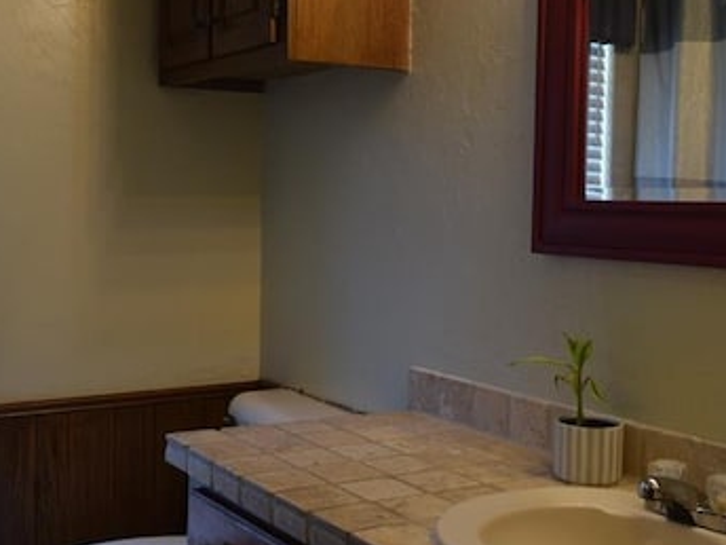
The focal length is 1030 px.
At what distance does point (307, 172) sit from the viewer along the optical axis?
2.56 m

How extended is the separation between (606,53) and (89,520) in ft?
5.62

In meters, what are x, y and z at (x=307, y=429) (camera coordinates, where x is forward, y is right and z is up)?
(1.89, -0.10, -0.29)

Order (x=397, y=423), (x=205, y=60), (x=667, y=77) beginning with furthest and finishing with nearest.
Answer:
(x=205, y=60), (x=397, y=423), (x=667, y=77)

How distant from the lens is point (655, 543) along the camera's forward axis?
1407 mm

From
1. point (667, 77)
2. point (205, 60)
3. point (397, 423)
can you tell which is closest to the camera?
point (667, 77)

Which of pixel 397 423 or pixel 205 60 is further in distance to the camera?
pixel 205 60

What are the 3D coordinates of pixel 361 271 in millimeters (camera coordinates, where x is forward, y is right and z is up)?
(2335, -3, 3)

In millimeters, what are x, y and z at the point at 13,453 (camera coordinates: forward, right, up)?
(2472, -835, -430)

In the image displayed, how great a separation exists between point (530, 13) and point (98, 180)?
1.25 m

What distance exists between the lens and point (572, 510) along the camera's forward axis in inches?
58.5

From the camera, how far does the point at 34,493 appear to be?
98.5 inches

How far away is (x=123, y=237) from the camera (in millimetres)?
2615

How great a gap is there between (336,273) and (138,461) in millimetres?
732

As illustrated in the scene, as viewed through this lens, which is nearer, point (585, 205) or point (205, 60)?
point (585, 205)

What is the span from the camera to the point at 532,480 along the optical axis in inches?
63.0

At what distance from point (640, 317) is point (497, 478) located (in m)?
0.34

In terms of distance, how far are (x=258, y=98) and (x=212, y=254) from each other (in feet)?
1.44

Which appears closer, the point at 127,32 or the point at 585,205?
the point at 585,205

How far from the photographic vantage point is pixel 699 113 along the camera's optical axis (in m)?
1.52

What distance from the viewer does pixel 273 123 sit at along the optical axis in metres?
2.72

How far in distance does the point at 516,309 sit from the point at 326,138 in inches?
30.9

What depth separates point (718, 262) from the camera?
1471 millimetres
